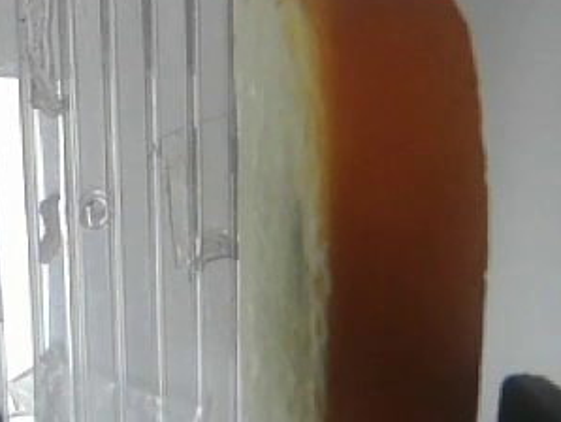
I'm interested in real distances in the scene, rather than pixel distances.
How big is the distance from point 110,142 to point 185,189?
23mm

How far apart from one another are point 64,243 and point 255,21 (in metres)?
0.098

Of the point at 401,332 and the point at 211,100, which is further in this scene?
the point at 211,100

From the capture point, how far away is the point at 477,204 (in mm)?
114

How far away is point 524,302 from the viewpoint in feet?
0.835

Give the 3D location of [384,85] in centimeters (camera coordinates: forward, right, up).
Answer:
(11.6, 1.3, 1.5)

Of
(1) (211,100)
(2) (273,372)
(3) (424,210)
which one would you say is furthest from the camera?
(1) (211,100)

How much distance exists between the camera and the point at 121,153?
0.247 meters

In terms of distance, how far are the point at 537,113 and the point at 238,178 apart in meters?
0.078

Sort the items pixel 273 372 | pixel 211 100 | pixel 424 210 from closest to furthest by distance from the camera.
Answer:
pixel 424 210, pixel 273 372, pixel 211 100

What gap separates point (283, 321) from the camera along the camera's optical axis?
0.148 metres

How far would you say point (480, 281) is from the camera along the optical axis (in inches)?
4.56

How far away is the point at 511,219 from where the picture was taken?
0.821 ft

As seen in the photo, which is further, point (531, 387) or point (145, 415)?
point (145, 415)

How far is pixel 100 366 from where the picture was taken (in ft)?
0.848

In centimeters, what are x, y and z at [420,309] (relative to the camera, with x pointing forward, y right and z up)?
(11.5, 1.7, -1.2)

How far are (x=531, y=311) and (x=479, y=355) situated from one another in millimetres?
144

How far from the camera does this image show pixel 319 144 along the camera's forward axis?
4.66 inches

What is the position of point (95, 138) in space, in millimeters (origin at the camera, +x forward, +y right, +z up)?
(246, -49, 19)

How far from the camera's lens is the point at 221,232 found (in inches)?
9.88

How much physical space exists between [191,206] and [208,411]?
0.059m

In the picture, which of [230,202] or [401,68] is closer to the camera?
[401,68]

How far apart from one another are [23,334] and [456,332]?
170 mm
